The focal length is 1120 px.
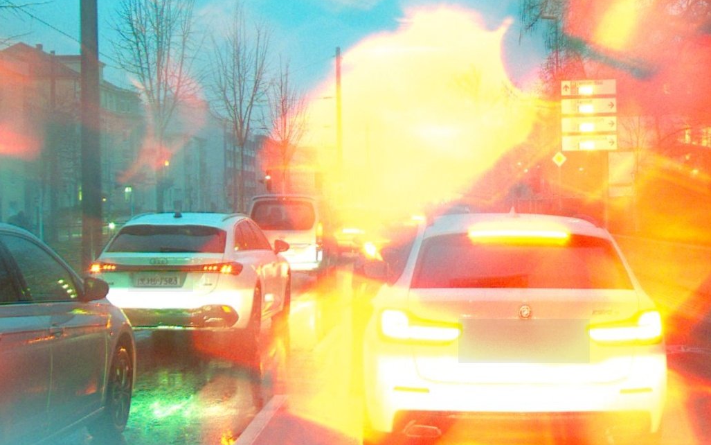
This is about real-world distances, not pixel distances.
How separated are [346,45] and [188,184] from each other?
4963cm

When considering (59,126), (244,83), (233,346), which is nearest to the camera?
(233,346)

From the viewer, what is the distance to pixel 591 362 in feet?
19.8

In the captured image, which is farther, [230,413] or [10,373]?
[230,413]

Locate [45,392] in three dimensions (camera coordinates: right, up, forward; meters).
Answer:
(-1.62, -0.85, 6.08)

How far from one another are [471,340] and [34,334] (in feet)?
7.47

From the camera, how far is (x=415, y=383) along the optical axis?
6.10 metres

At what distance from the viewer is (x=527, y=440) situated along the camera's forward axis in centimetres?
601

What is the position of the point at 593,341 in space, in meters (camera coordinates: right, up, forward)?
(1.31, -0.62, 6.06)

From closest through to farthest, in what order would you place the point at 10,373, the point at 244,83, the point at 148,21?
1. the point at 10,373
2. the point at 148,21
3. the point at 244,83

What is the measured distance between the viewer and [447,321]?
6.13 m

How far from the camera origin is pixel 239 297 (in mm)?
12199

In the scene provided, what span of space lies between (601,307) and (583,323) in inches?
5.3

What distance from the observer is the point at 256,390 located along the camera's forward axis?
40.0 feet

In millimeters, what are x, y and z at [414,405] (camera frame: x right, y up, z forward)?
(322, -947, 6090)

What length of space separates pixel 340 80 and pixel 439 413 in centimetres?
5589

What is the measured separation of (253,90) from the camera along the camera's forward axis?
34.6m

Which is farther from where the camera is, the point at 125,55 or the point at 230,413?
the point at 125,55

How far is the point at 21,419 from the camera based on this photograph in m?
5.81

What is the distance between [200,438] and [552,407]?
6.66 m

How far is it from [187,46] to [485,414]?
1989 centimetres

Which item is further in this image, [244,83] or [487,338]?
[244,83]

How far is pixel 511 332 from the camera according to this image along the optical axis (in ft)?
19.9
